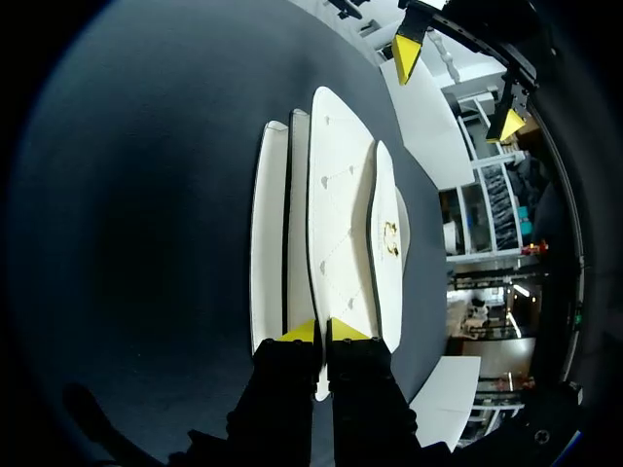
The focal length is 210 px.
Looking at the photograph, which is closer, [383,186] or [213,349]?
[213,349]

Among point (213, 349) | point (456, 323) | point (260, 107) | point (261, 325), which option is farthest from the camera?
point (456, 323)

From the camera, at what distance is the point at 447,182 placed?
22.03 inches

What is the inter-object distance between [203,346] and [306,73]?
0.993 ft

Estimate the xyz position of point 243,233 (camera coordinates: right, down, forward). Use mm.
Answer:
(-52, -5, 130)

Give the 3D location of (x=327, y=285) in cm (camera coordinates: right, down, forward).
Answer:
(0.3, 2.4, 11.0)

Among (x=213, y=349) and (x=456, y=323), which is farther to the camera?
(x=456, y=323)

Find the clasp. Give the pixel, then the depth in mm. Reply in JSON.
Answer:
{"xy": [390, 239], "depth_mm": 160}

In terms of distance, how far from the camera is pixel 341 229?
0.124m

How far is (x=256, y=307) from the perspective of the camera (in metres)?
0.126

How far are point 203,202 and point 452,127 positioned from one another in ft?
1.517

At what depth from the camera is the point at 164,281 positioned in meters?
0.089

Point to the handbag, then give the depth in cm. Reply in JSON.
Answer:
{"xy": [341, 213], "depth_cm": 12.5}

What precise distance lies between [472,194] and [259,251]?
3039 mm

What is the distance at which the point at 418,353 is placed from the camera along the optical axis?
34.8 centimetres

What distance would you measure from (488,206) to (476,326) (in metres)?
2.594

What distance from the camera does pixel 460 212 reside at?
2.415m

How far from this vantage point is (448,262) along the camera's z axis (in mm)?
2053

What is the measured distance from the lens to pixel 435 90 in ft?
1.112
